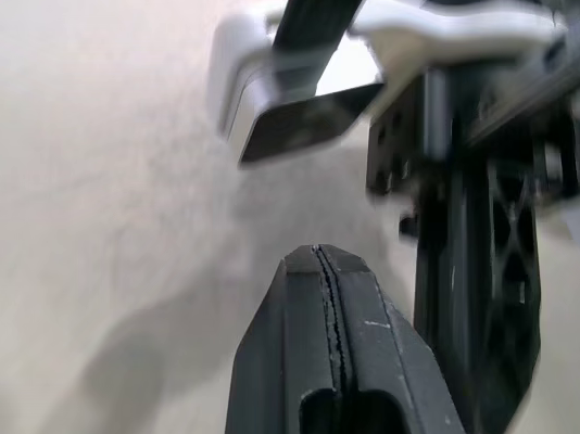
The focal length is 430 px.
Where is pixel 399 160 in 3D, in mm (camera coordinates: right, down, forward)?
(32, -17, 127)

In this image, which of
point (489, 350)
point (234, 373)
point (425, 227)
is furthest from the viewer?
point (425, 227)

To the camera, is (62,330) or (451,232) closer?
(451,232)

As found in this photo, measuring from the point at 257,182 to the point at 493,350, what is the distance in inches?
5.76

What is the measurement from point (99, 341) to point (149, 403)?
0.111 feet

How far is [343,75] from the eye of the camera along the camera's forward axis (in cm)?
11.1

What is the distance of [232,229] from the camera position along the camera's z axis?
20.3 cm

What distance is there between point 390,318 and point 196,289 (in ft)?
0.41

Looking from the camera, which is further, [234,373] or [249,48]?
[249,48]

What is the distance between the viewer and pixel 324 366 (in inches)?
2.38

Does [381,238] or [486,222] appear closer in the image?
[486,222]

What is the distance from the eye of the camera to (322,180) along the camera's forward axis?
225 mm

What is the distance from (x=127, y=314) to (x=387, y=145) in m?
0.12

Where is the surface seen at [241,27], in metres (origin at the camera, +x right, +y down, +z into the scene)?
(-0.012, -0.048, 0.109)

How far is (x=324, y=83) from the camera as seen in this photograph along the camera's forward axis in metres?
0.11

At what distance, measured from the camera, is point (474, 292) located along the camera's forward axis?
10.8 centimetres

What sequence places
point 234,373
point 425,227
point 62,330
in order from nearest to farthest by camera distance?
1. point 234,373
2. point 425,227
3. point 62,330

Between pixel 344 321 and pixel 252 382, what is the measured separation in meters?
0.02

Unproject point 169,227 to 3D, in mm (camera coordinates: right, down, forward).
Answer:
(-58, 5, 204)

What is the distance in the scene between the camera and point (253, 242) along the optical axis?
0.647 ft

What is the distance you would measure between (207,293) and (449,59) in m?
0.12

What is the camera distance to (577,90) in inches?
3.62

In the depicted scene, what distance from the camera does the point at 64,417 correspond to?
144 millimetres
